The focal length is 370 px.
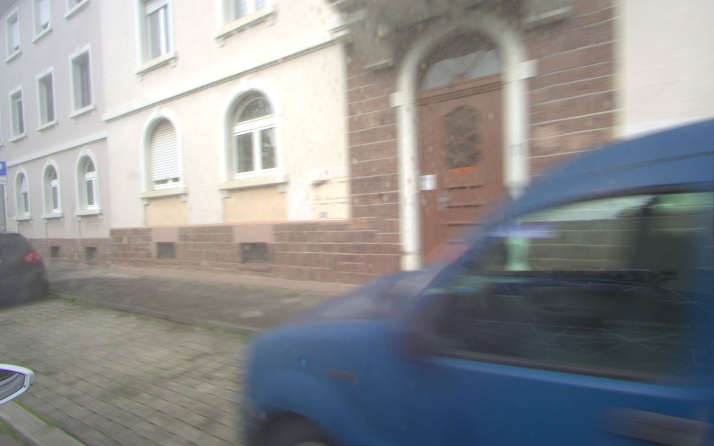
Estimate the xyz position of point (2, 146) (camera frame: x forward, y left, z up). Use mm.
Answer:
(15389, 14970, 3391)

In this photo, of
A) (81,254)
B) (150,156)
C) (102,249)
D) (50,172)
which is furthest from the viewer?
(50,172)

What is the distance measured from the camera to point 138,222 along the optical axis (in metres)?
9.52

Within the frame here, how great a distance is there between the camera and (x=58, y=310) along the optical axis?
6474 mm

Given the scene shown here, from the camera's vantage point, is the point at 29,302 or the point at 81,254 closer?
the point at 29,302

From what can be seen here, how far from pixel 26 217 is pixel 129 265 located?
822 centimetres

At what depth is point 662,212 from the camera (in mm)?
1148

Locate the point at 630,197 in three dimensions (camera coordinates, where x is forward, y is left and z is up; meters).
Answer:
(1.12, -0.84, 0.09)

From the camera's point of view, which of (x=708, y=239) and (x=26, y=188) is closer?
(x=708, y=239)

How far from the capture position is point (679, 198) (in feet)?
3.46

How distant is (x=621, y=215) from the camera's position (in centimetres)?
118

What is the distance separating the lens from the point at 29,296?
8071 millimetres

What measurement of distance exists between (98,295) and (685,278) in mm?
8669

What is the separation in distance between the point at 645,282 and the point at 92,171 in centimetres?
1451

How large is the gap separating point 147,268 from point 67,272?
348 centimetres

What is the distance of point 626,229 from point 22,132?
20.2 m

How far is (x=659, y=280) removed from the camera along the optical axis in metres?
2.00

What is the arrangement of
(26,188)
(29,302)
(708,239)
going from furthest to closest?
1. (26,188)
2. (29,302)
3. (708,239)

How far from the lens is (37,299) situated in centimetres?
770

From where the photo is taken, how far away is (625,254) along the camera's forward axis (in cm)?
127

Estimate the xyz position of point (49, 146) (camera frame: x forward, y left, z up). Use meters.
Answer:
(13.03, 10.99, 2.85)

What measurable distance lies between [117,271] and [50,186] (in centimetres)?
626

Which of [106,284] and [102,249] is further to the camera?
[102,249]
